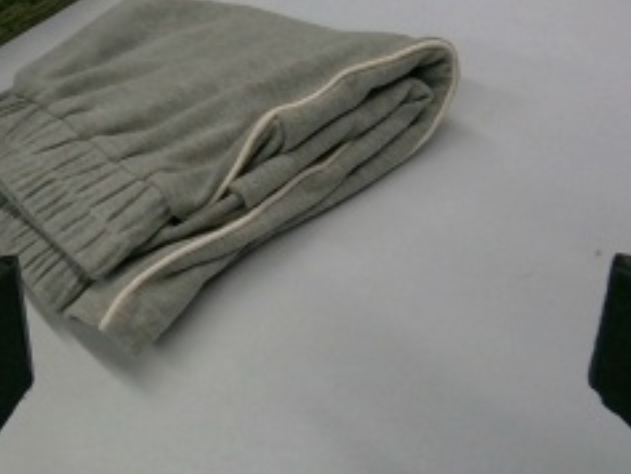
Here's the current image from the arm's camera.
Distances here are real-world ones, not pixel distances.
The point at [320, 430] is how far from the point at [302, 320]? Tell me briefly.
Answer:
About 43 mm, straight-line.
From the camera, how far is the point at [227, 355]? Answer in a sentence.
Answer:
I'd say 212 mm.
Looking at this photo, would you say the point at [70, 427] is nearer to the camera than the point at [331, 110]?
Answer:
Yes
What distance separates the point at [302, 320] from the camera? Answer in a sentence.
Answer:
The point at [302, 320] sits about 218 mm away.
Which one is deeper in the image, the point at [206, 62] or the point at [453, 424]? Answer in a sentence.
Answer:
The point at [206, 62] is deeper.
